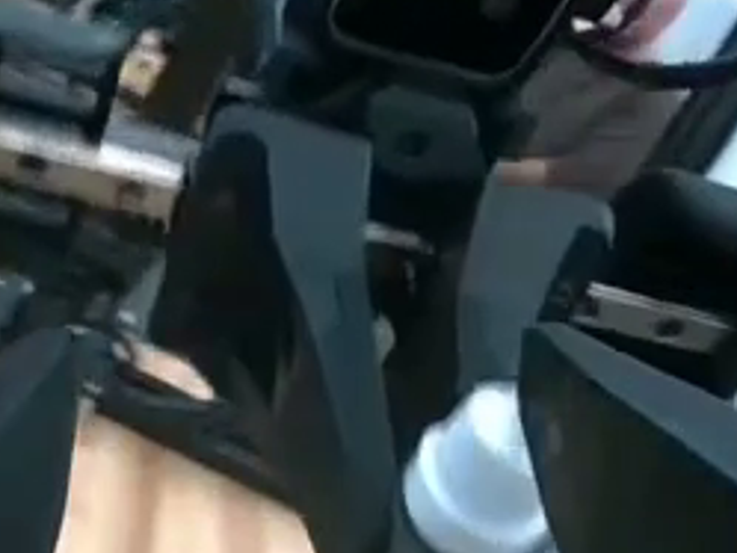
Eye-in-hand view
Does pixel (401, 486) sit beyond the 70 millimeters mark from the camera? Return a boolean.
True
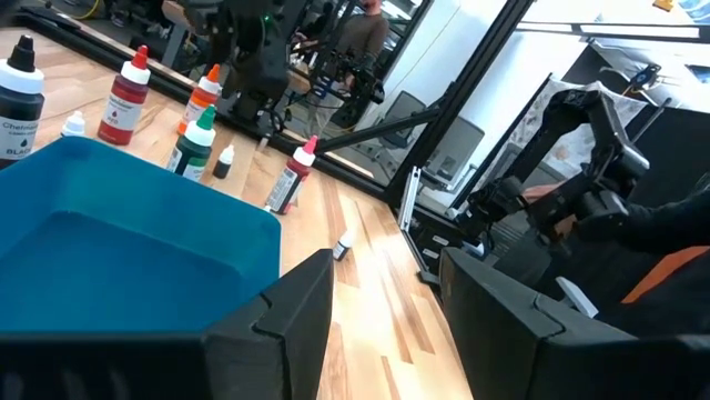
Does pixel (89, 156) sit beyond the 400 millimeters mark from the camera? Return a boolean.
False
